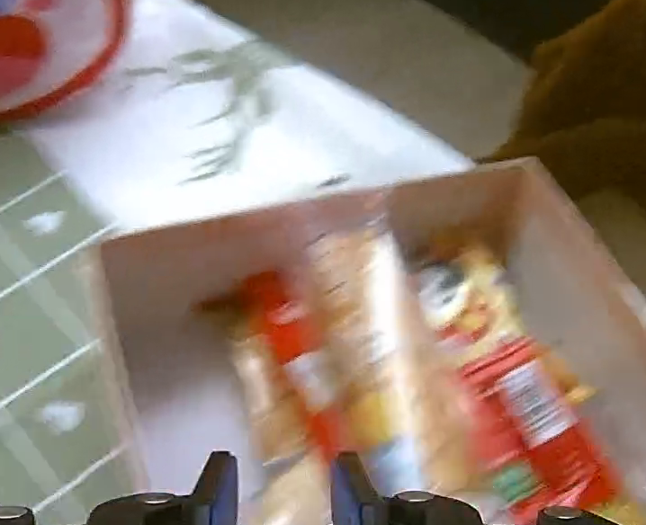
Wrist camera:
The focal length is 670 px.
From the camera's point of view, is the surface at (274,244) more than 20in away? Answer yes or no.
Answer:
No.
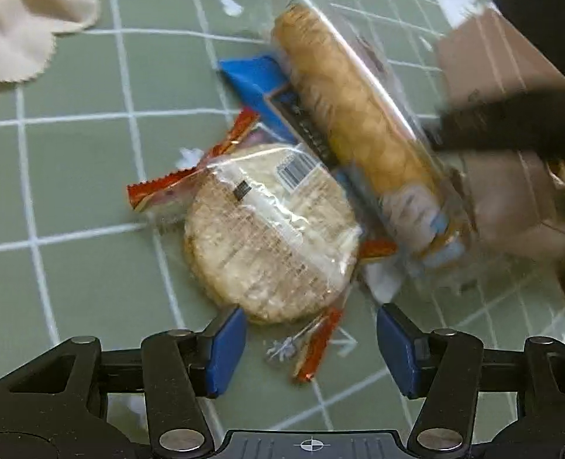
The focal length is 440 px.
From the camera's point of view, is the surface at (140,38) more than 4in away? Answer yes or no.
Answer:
Yes.
